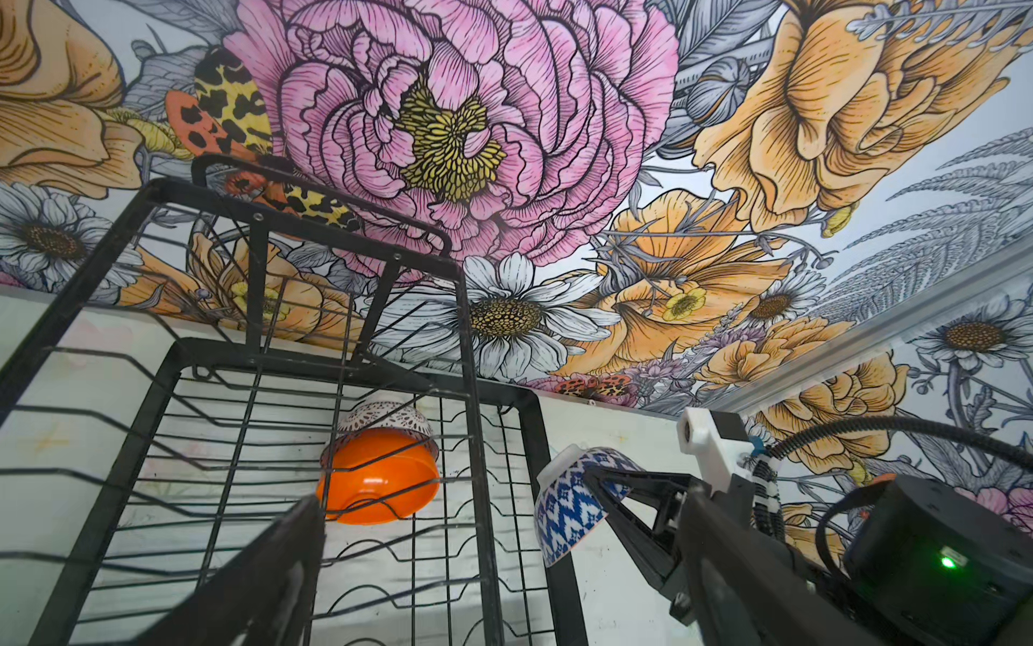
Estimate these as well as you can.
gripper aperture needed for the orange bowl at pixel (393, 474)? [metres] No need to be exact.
Roughly 0.10 metres.
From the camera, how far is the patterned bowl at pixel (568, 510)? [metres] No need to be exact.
Roughly 0.29 metres.
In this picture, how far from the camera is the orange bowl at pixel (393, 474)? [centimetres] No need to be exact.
Roughly 35 centimetres.
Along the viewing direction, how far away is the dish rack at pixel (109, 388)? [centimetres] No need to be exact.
Roughly 35 centimetres.
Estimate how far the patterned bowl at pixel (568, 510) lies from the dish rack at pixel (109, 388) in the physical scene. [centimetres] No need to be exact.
Roughly 44 centimetres.
